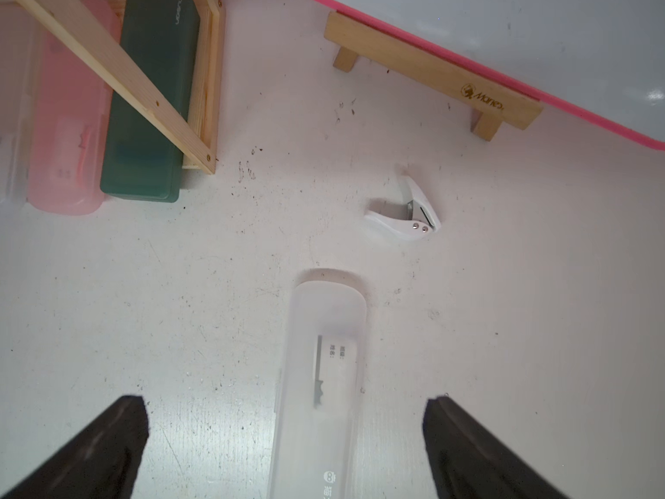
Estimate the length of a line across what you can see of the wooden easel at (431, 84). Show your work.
True size ≈ 19.1 cm
Edge pixels: (324, 37), (526, 127)
Size in pixels = √((526 − 324)² + (127 − 37)²) = 221 px
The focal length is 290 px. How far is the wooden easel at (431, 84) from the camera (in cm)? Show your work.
Depth = focal length × true size / size in pixels = 290 × 19.1 / 221 = 25.1 cm
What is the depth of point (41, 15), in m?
0.128
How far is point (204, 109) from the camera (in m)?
0.314
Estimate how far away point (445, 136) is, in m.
0.300
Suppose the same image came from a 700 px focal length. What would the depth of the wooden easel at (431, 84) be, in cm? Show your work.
Depth = focal length × true size / size in pixels = 700 × 19.1 / 221 = 60.5 cm
